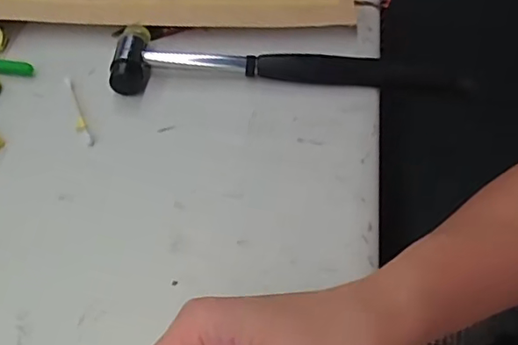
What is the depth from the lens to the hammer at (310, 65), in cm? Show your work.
Opposite edges: (108, 79), (471, 82)
Physical size parallel to the image plane ≈ 27.4 cm
Size in pixels = √((471 − 108)² + (82 − 79)²) = 363 px
Focal length ≈ 560 px
Distance from the camera = focal length × physical size ÷ size in pixels = 560 × 27.4 ÷ 363 = 42.3 cm
